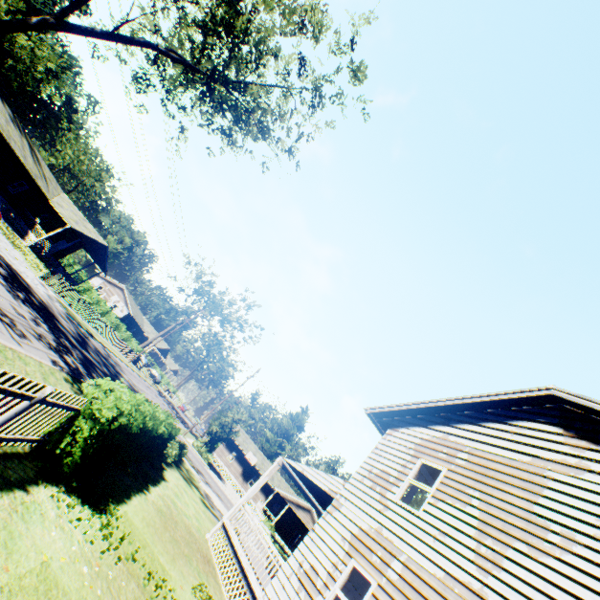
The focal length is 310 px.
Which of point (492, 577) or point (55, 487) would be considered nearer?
point (55, 487)

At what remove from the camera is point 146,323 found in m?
71.8

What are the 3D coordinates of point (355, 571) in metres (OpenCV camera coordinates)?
(1.89, 9.24, 10.42)

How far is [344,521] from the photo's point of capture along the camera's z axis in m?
9.67

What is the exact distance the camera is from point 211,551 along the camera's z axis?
40.3ft

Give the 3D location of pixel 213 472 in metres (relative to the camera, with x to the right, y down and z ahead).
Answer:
(-10.70, 21.40, 38.04)

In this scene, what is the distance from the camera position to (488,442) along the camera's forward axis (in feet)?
29.6

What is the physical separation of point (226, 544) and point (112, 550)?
9250mm

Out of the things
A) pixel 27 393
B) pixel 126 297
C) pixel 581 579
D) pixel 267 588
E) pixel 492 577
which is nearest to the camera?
pixel 27 393

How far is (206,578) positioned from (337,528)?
443 cm

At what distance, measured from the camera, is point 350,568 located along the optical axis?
27.2 ft

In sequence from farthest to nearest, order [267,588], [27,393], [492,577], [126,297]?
[126,297], [267,588], [492,577], [27,393]

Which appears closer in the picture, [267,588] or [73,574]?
[73,574]

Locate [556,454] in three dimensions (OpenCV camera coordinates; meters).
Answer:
(6.38, 3.83, 7.63)

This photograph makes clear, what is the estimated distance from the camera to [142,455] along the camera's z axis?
34.3ft

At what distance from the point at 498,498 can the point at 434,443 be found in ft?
8.63

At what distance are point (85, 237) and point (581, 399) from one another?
44.7 metres

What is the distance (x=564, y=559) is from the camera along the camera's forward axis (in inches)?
233

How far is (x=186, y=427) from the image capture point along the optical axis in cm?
5165

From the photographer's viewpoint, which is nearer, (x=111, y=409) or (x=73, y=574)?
(x=73, y=574)

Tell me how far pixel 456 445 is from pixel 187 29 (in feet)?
87.2

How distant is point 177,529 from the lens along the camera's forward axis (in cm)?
1053

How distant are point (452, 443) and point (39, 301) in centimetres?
2122
